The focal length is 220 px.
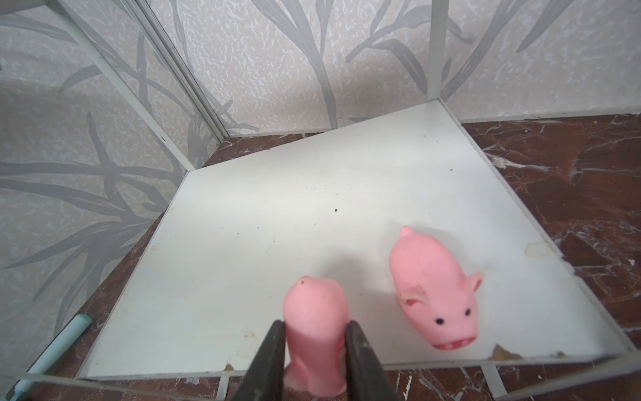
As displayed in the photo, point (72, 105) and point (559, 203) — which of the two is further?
point (72, 105)

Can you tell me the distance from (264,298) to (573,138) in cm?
47.4

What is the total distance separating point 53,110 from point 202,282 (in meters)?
0.538

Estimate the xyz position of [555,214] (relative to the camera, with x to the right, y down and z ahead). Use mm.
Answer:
(296, 14, 274)

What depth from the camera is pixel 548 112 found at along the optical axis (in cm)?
39.4

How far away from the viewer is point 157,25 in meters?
0.541

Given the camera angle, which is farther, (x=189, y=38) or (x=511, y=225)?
(x=189, y=38)

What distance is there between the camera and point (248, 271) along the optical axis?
0.159 metres

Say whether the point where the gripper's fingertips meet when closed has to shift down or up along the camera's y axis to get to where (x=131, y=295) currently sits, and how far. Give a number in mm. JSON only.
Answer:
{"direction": "down", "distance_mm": 20}

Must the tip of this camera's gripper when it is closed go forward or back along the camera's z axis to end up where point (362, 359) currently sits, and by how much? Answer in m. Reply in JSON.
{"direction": "back", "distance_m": 0.024}

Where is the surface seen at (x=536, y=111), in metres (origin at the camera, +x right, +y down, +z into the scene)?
(0.398, -0.150, 0.400)

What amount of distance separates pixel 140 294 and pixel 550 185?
475mm

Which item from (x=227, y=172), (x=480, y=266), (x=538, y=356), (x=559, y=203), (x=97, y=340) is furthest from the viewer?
(x=559, y=203)

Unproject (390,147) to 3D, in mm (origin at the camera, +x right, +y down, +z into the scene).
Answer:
(67, -43, 194)

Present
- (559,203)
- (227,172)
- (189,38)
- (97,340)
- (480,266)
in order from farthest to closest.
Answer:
(189,38), (559,203), (227,172), (97,340), (480,266)

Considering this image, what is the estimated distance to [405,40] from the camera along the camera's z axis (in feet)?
1.314

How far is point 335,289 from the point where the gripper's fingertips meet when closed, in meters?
0.019

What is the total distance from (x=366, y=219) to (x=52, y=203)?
61.3cm

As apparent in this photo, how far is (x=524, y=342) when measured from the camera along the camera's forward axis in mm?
93

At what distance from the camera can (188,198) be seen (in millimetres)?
245

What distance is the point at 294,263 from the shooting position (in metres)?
0.152

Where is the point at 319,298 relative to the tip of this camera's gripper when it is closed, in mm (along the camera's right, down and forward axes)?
(4, -13, 0)

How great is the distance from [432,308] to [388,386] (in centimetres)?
4.0

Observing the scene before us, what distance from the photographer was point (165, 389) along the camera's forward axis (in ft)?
0.960

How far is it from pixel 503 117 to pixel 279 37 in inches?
18.24

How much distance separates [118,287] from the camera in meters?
0.438

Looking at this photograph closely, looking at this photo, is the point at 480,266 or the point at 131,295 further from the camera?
the point at 131,295
